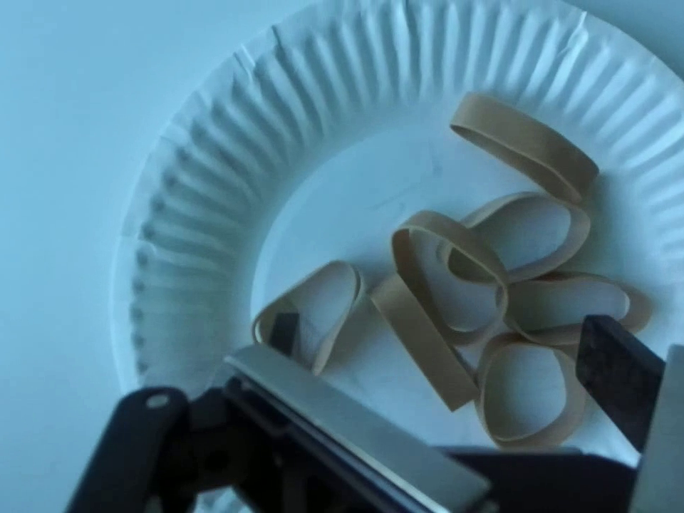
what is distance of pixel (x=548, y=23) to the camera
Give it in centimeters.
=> 17.7
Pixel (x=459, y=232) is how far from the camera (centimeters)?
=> 18.5
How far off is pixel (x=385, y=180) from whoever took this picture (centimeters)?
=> 19.0
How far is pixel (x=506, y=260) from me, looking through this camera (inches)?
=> 7.7
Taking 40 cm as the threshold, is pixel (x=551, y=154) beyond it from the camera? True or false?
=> false
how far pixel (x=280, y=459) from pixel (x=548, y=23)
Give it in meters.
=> 0.163
